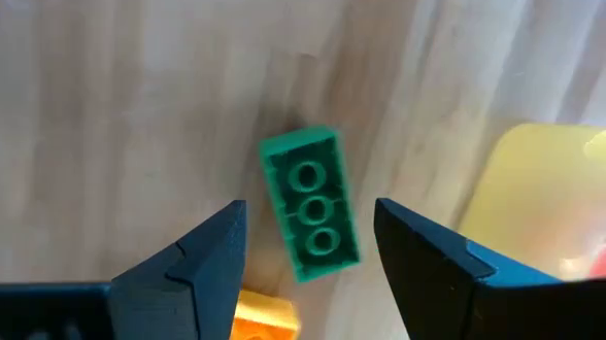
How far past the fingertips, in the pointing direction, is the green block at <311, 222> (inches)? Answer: ~1.1 inches
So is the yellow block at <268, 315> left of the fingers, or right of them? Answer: Left
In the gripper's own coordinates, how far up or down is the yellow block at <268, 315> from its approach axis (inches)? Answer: 2.8 inches down
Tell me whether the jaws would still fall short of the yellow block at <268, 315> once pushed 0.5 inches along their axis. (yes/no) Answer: Yes
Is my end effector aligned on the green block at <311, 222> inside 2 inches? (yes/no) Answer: Yes
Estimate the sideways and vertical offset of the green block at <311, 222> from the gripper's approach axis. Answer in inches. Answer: 0.1 inches right, then 0.8 inches down
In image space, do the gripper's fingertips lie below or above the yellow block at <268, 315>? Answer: Above
